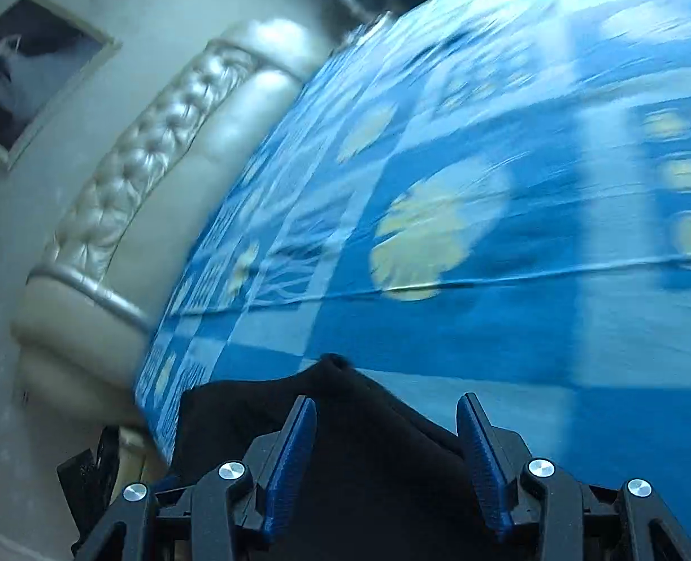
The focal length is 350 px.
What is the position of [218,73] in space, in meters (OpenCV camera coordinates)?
(-0.576, -0.911, 1.247)

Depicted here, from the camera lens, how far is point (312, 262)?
0.36 meters

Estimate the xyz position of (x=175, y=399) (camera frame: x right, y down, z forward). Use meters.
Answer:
(-0.307, 0.201, 0.535)

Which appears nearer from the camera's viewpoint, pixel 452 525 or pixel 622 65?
pixel 452 525

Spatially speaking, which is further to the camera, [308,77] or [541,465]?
[308,77]

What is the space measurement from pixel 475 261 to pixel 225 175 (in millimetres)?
1176

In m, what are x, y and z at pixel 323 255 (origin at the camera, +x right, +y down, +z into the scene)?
(-0.022, -0.025, 0.345)

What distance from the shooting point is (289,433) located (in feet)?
0.31

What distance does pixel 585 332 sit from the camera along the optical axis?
12.1 centimetres

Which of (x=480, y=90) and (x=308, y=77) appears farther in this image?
(x=308, y=77)

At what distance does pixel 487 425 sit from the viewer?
0.09 meters

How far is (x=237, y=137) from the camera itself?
1218 millimetres

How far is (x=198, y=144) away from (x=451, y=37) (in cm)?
100.9

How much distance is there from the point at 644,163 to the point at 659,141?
0.074 ft

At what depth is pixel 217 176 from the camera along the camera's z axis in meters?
1.16

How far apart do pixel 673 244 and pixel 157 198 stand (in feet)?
4.22

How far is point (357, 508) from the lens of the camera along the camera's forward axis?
0.489ft

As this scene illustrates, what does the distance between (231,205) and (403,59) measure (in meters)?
0.69

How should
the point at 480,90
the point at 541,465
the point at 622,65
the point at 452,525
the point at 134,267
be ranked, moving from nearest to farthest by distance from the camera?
the point at 541,465 < the point at 452,525 < the point at 622,65 < the point at 480,90 < the point at 134,267

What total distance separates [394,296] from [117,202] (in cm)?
118.6

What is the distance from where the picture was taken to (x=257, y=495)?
0.07 m

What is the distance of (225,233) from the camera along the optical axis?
0.87 m

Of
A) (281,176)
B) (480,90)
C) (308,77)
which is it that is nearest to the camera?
(480,90)
